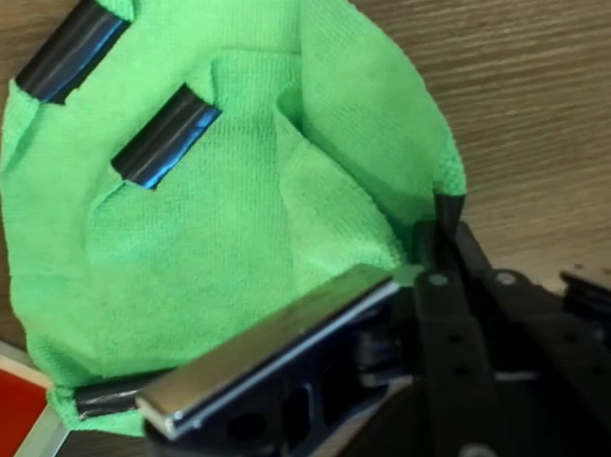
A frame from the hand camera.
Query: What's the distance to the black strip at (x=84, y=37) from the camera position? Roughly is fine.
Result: 20 centimeters
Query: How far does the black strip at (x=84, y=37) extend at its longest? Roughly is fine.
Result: 5 centimeters
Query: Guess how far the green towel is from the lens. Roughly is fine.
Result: 23 centimeters
